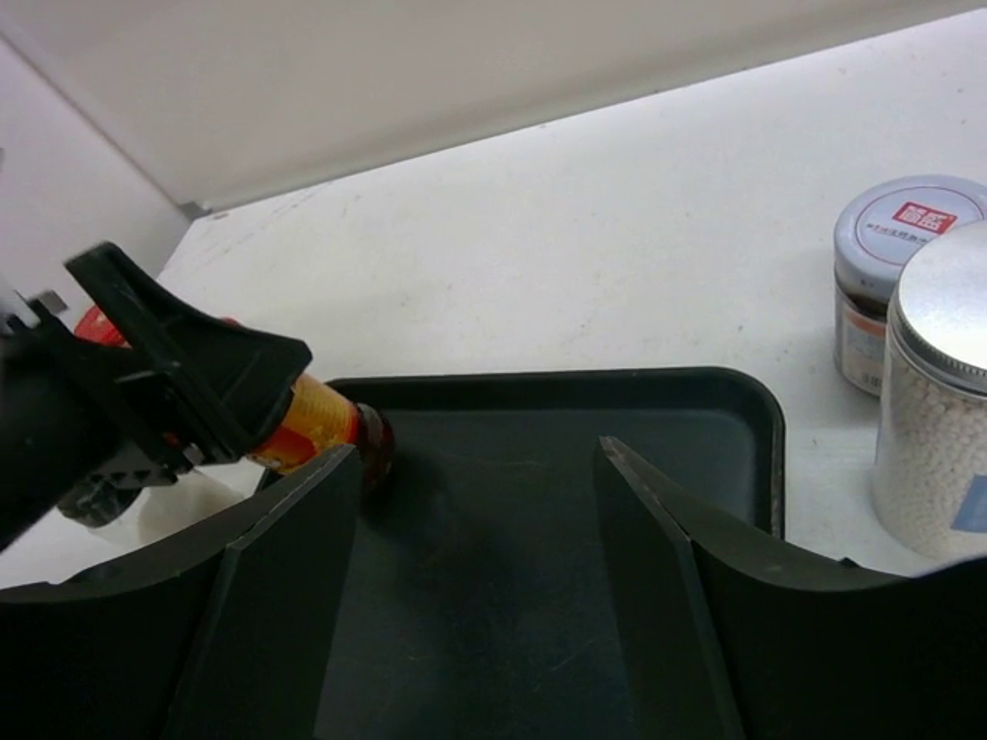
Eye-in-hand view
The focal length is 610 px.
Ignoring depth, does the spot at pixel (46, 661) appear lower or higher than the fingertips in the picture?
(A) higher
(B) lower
B
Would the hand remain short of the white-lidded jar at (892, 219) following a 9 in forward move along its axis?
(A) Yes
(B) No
B
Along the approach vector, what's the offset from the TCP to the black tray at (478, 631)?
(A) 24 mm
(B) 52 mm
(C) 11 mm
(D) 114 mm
A
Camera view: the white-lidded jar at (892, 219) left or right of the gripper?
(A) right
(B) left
A
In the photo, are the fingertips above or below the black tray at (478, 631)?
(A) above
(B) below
A
